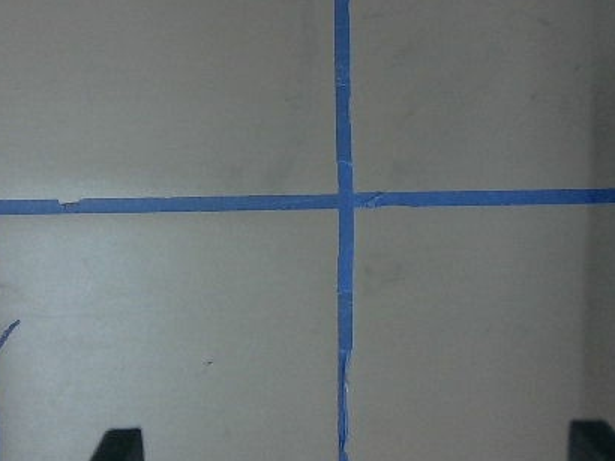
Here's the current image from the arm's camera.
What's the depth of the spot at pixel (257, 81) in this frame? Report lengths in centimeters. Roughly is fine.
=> Maybe 45 centimeters.
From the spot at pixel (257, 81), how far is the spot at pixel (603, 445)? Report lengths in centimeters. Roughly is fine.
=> Best guess: 35 centimeters.
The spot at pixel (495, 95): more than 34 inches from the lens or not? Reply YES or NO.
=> NO
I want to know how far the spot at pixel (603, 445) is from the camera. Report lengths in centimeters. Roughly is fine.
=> 14 centimeters or so.
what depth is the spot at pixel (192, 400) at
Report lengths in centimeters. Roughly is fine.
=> Roughly 49 centimeters.
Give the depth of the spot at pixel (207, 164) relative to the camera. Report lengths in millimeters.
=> It's 457 millimeters away.
